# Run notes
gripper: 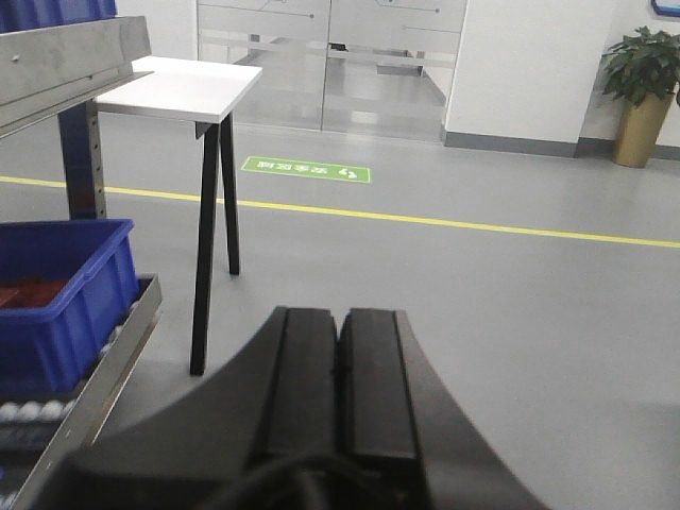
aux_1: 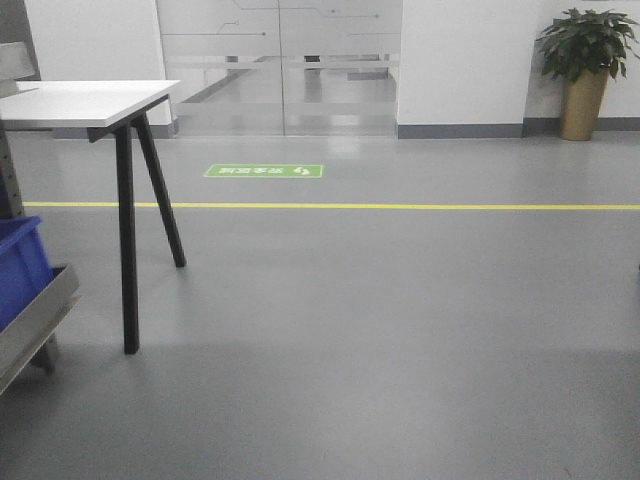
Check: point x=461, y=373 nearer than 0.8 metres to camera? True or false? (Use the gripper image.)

False.

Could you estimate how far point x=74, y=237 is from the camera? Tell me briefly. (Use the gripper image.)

The depth is 1.10 metres.

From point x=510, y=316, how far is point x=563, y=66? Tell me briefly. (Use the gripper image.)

Approximately 2.45 metres.

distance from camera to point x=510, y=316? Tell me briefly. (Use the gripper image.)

I'd say 1.84 metres.

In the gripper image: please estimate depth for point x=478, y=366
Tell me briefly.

1.58 metres from the camera.

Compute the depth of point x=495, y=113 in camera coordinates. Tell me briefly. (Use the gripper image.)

Maybe 3.69 metres.

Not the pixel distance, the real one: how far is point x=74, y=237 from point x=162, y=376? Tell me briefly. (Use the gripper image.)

Around 0.52 metres.

